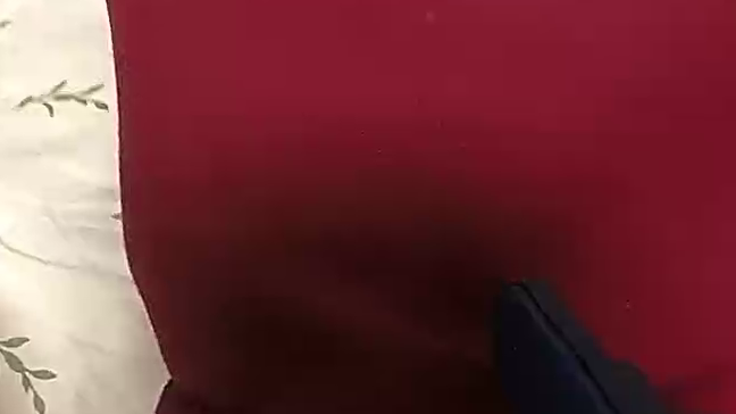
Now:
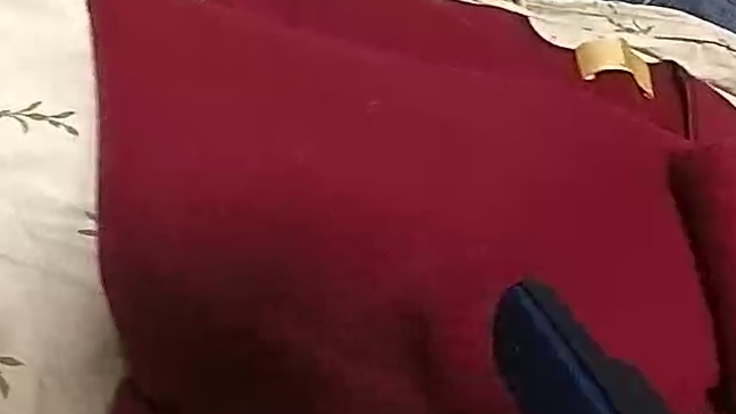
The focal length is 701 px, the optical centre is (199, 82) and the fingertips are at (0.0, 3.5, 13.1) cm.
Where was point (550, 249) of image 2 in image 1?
[635, 157]
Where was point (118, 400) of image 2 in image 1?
[163, 407]
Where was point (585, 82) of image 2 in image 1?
out of view
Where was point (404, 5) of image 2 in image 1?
out of view
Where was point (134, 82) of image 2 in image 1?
[153, 39]
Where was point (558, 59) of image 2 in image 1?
out of view
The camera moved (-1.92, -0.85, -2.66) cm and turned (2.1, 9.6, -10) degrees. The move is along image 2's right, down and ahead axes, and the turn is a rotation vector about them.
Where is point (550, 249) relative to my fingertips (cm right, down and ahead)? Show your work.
In image 1: (635, 157)
Lens distortion: too large to triangulate
Estimated depth ≈ 16.2 cm
Right of the camera ≈ 9.1 cm
Down from the camera ≈ 4.3 cm
Offset = (right, down, depth) - fingertips = (9.1, 4.3, 16.2) - (0.0, 3.5, 13.1) = (9.1, 0.8, 3.1) cm
Is that point where the fingertips would close? no
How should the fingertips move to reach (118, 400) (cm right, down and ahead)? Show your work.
In image 1: (163, 407)
Lens distortion: significant, but it mostly cancels in the depth
Without the rotation = (163, 407) rotated by (-2.1, -9.6, 10) degrees = (-20, 427)
Disparity in x = -20 - 118 = -138 px
Pixels from centre = -20 - 199 = -219 px
Depth = (focal length × move right - pixels from centre × move ahead) / disparity = (701 × (-1.92) - (-219) × (-2.66)) / (-138) = (-1345.92 - 582.54) / (-138) = -1928.46 / (-138) = 14.0 cm
Right of the camera ≈ -1.7 cm
Down from the camera ≈ 6.9 cm
Offset = (right, down, depth) - fingertips = (-1.7, 6.9, 14.0) - (0.0, 3.5, 13.1) = (-1.7, 3.4, 0.9) cm
Is that point where the fingertips would close? no
